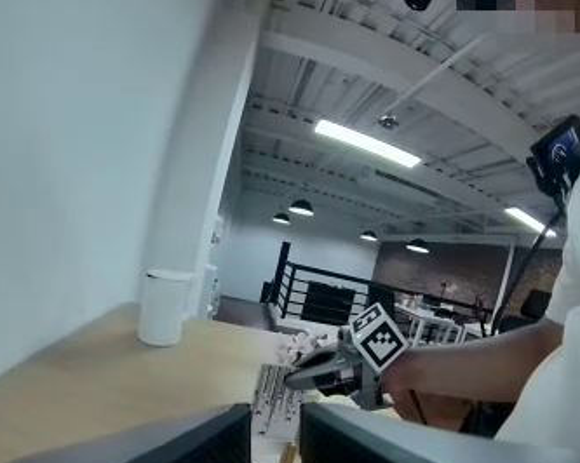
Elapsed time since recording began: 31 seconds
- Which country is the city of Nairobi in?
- Kenya
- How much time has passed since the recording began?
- 31 seconds
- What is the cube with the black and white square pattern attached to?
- A hand-held gripper
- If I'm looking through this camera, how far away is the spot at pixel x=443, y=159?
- roughly 3.50 metres
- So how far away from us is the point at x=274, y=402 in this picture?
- roughly 0.37 metres
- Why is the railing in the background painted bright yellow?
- The railing in the background is black, not yellow.
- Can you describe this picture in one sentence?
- A gripper's view over a light wooden table shows a person's arm with another gripper bearing a black and white marker, in a large room with hanging lamps and a metal railing.
